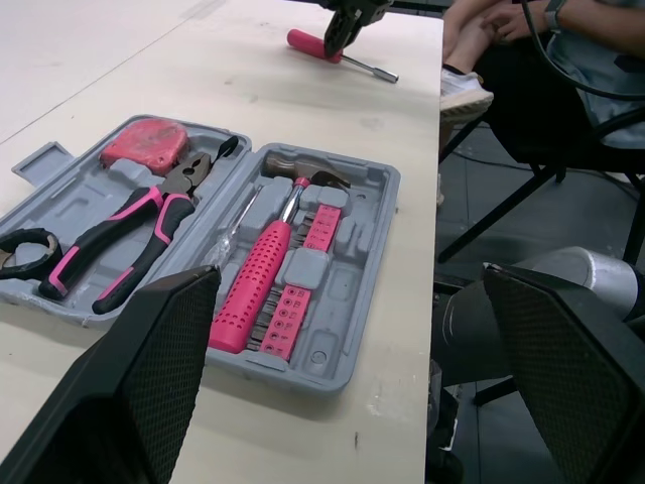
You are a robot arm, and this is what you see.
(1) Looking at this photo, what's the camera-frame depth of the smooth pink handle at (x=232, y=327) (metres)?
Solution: 0.206m.
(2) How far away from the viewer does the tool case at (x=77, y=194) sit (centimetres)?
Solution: 28.6cm.
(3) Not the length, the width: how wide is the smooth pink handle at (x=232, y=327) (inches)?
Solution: 0.8in.
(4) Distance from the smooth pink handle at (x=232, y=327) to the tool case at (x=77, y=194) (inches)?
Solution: 6.8in.
